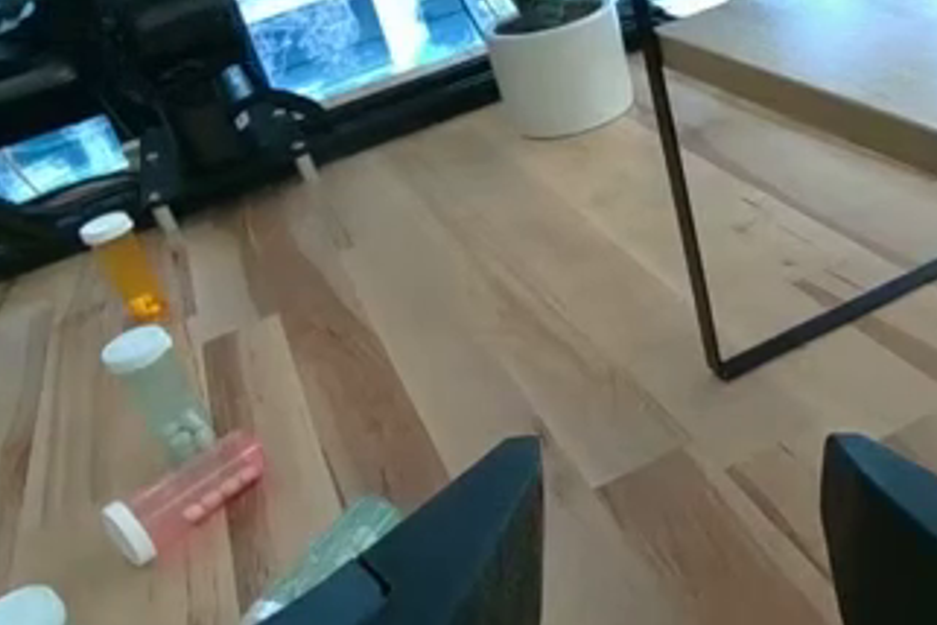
Ignoring sideways offset, the pink bottle at (159, 515) is ahead of the fingertips along the tool axis by 22.3 cm.
Measured left/right from the fingertips, the pink bottle at (159, 515) sits 18.9 cm left.
